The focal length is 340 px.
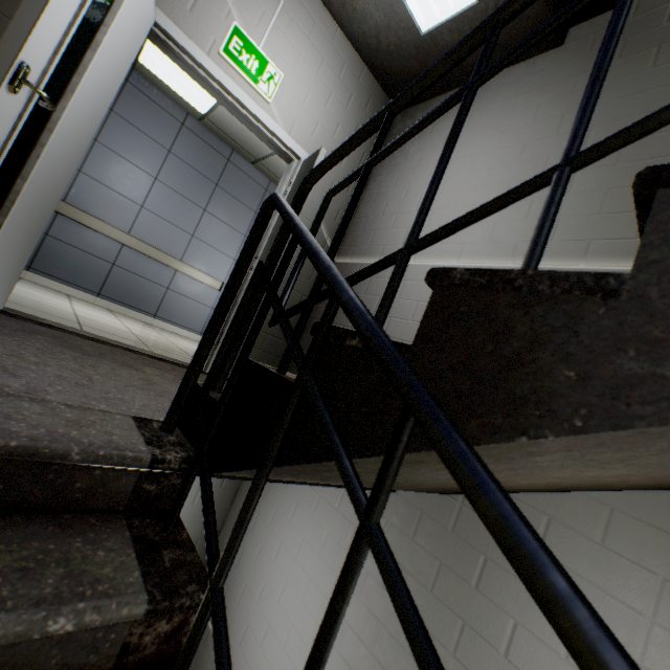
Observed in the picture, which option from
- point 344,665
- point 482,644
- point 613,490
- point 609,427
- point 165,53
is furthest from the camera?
point 165,53

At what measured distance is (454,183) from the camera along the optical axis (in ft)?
9.16

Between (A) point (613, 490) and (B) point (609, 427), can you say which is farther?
(A) point (613, 490)

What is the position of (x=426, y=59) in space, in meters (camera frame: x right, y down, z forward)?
(0.83, -2.51, 3.05)

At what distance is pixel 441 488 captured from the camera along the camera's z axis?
1493 mm

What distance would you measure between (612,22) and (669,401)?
0.77 meters

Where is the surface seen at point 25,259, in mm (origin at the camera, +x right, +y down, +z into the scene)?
(-1814, -445, 1964)

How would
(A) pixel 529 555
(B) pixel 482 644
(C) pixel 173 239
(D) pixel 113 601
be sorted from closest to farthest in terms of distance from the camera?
(A) pixel 529 555, (D) pixel 113 601, (B) pixel 482 644, (C) pixel 173 239

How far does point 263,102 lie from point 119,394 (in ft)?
8.53

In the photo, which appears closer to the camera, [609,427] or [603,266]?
[609,427]

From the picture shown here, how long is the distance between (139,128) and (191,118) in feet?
2.65

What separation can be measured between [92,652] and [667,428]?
107 cm

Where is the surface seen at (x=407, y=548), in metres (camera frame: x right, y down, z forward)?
(0.44, 1.28, 2.01)

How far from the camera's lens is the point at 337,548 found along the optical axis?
233 cm

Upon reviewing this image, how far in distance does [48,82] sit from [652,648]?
3.39 metres

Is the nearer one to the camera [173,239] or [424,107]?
[424,107]

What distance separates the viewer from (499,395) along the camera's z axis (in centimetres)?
53

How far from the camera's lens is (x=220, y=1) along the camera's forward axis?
2.45 metres

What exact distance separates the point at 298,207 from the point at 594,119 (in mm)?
2183

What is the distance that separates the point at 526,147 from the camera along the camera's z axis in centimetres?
245

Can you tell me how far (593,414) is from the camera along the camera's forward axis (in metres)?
0.44

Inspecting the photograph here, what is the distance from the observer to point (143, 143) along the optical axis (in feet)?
16.4

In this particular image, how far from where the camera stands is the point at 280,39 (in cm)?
277
